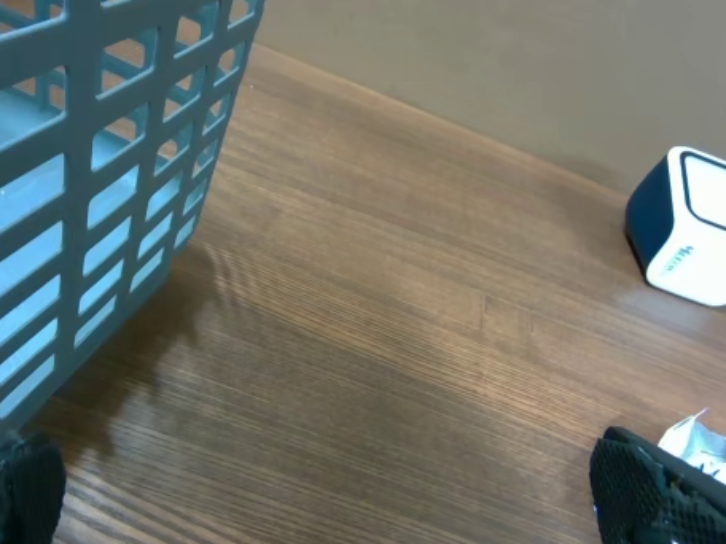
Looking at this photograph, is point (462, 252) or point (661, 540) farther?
point (462, 252)

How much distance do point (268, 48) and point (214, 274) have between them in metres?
0.367

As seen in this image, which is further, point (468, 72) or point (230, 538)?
point (468, 72)

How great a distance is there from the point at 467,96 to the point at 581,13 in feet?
0.424

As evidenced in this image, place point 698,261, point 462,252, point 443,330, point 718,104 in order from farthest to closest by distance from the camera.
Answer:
point 718,104 → point 698,261 → point 462,252 → point 443,330

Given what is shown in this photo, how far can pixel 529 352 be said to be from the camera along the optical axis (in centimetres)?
35.5

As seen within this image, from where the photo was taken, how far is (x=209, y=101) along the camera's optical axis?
19.0cm

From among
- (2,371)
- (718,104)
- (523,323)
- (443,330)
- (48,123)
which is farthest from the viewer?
(718,104)

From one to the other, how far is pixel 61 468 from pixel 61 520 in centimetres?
13.3

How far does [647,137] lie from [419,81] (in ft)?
0.820

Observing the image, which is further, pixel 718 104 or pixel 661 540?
pixel 718 104

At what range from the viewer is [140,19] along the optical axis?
12.4cm

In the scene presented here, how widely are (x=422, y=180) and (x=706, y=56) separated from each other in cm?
30.3

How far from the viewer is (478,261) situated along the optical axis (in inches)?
16.27

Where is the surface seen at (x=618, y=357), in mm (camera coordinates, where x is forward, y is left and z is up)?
(385, -185, -62)

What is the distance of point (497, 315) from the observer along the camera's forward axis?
372mm

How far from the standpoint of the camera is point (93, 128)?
0.127m

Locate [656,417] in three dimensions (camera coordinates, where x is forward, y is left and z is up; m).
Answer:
(0.351, -0.194, -0.097)

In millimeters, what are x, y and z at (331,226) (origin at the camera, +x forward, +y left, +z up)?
(383, 23, 34)

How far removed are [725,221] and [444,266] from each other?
0.844 feet

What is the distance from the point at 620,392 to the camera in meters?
0.357

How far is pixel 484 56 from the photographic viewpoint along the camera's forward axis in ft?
1.789

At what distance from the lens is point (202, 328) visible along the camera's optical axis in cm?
27.8
